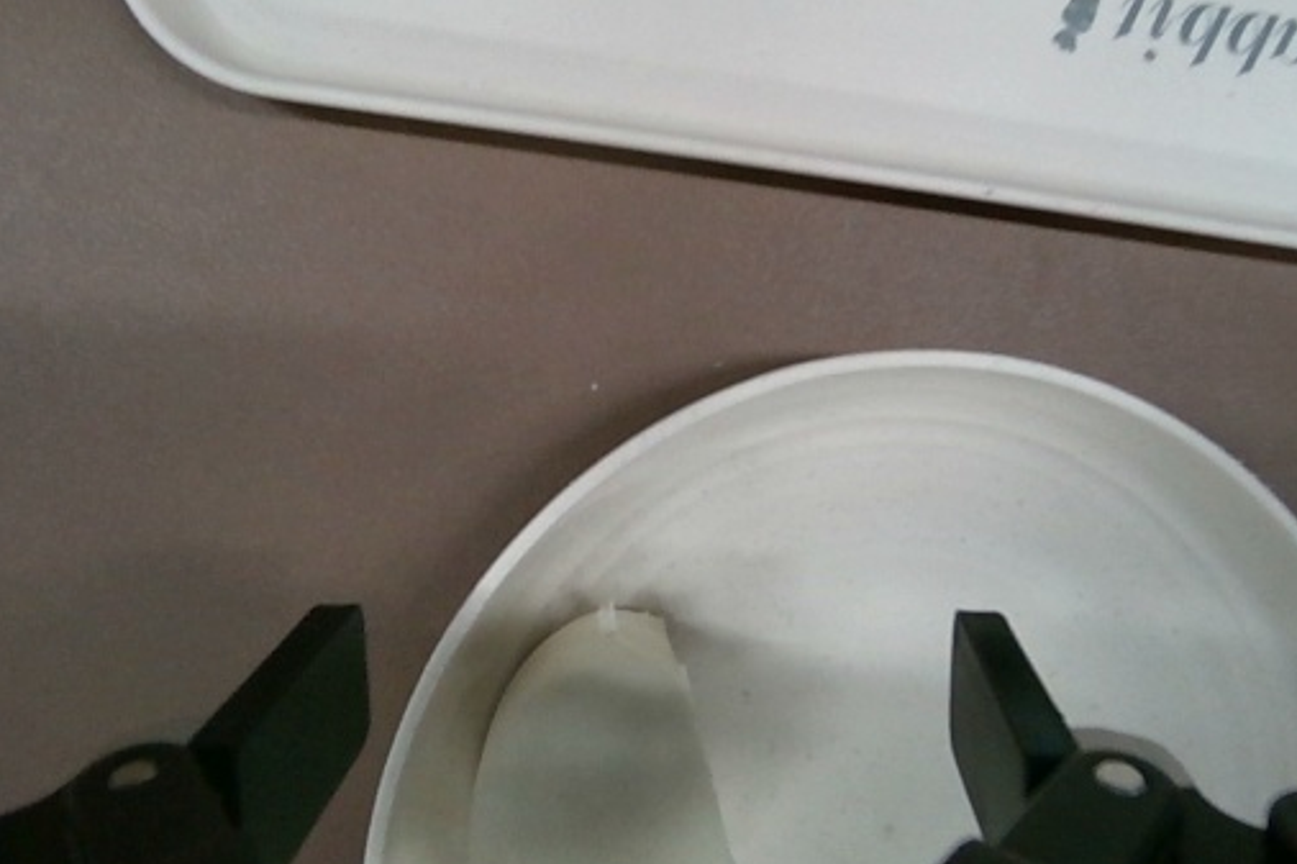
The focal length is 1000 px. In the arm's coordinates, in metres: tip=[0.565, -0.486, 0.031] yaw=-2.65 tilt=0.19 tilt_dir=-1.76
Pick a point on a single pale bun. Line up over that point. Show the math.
Single pale bun: at (598, 760)
Spot straight below the gripper: (654, 647)
Offset right in the image: about -0.010 m
Offset up in the image: about -0.014 m
Image right, in the arm's axes = (cos(yaw), sin(yaw)) = (cos(-2.65), sin(-2.65)) = (-0.882, -0.472)
Image up, in the arm's axes = (-sin(yaw), cos(yaw)) = (0.472, -0.882)
Move = offset right * image right + offset up * image up = -0.010 * (-0.882, -0.472) + (-0.014) * (0.472, -0.882) = (0.002, 0.017) m
Target = tip + move = (0.565, -0.486) + (0.002, 0.017) = (0.567, -0.469) m
Distance to move = sqrt(0.002^2 + 0.017^2) = 0.017 m
Already lined up (within 0.02 m)? 0.017 < 0.02, so yes
